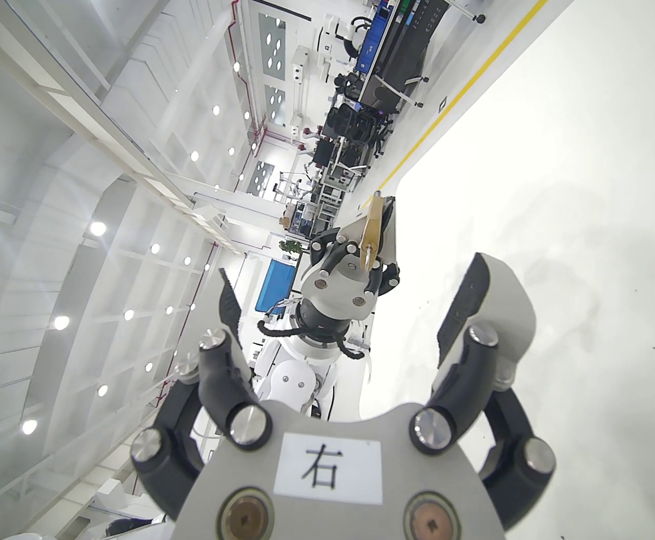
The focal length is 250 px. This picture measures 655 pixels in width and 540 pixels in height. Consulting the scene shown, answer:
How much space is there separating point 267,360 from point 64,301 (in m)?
3.955

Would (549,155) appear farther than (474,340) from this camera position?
Yes

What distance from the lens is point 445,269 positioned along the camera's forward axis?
376mm

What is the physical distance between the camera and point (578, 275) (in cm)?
19.1

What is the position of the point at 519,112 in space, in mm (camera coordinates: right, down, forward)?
(242, -197, 287)

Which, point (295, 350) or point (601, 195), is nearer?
point (601, 195)

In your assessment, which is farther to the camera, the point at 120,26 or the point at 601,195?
the point at 120,26

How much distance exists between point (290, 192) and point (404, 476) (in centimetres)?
586.5

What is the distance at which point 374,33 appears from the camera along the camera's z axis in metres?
2.192

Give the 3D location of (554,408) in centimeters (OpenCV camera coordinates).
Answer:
(18.0, 11.0, 18.8)

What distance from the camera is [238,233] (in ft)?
19.577

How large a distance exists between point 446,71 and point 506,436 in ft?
10.328

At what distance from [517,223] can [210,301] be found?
31.0cm

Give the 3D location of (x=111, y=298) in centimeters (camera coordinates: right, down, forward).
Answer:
(-314.1, 41.6, 351.4)

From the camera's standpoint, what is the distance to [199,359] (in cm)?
7.9

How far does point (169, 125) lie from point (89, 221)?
5.540 ft

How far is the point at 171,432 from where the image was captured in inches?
2.71

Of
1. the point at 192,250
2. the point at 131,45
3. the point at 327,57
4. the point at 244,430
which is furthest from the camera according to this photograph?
the point at 192,250

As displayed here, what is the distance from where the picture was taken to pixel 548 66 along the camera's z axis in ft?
0.822

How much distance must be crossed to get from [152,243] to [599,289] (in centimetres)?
503.9

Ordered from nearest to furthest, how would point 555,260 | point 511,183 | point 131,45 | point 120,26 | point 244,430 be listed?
point 244,430
point 555,260
point 511,183
point 120,26
point 131,45

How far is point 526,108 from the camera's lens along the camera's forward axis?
0.276 metres

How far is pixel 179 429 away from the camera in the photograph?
71mm
